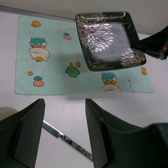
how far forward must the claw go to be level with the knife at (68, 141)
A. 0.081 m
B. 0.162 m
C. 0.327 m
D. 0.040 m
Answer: D
